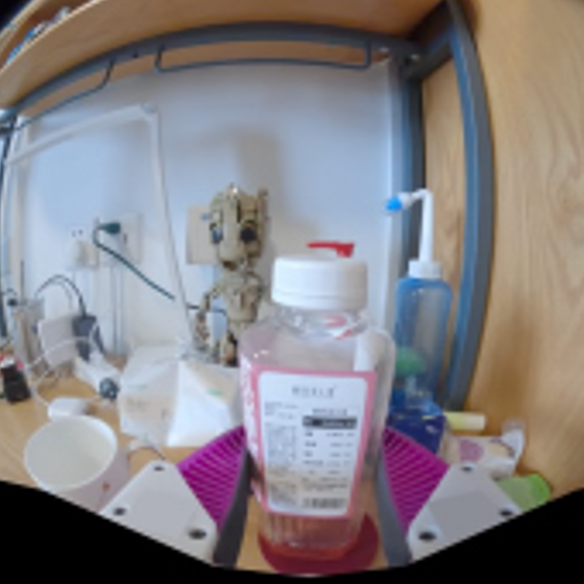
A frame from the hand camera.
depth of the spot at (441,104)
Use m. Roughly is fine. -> 0.33 meters.
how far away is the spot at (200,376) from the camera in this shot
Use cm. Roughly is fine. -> 27 centimeters.
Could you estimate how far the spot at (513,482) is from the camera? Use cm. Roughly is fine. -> 16 centimeters.
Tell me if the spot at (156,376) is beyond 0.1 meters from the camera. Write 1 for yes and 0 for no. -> 1
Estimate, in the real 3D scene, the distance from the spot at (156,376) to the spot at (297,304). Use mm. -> 228 millimeters.
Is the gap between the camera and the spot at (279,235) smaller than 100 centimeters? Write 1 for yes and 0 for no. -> 1
